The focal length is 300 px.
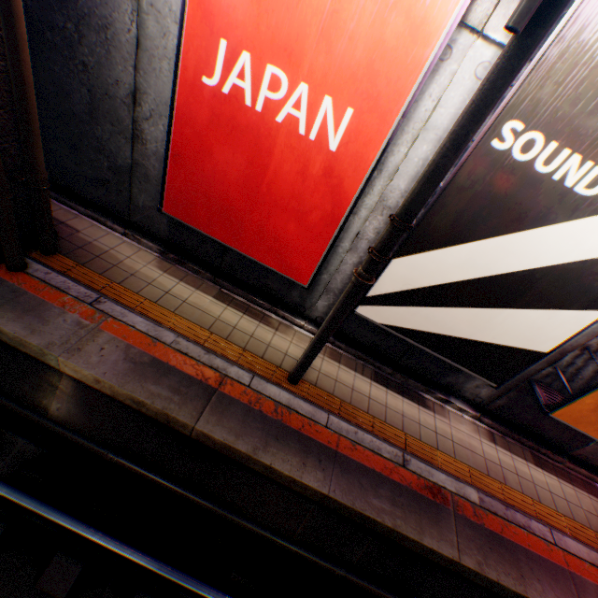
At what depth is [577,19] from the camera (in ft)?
8.33

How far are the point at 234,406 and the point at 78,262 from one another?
144 inches

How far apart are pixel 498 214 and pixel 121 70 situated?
18.2 feet

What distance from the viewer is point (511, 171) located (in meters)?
3.24

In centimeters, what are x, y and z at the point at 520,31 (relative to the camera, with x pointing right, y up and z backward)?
(154, 186, -207)

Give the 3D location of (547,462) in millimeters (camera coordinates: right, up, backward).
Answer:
(5017, -3316, -6047)

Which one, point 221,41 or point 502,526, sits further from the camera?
point 502,526

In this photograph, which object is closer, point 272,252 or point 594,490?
point 272,252

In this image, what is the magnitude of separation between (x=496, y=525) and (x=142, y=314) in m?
6.49

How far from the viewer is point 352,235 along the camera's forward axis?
4836 millimetres

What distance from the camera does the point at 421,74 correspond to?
3006 mm

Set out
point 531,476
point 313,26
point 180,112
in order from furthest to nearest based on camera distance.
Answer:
1. point 531,476
2. point 180,112
3. point 313,26

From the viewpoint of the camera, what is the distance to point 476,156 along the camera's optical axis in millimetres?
3254

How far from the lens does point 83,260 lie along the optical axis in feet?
17.0

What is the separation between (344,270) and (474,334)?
2228 mm

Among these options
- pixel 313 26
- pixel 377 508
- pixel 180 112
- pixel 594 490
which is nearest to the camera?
pixel 313 26

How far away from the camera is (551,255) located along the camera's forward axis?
3.59m

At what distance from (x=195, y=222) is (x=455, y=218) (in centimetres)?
370

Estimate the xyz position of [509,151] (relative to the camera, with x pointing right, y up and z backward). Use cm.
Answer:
(222, 155, -316)

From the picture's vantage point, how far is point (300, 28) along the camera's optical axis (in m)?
3.06

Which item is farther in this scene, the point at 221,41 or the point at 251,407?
the point at 251,407

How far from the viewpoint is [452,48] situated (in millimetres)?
3328

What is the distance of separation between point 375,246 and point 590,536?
6506 millimetres
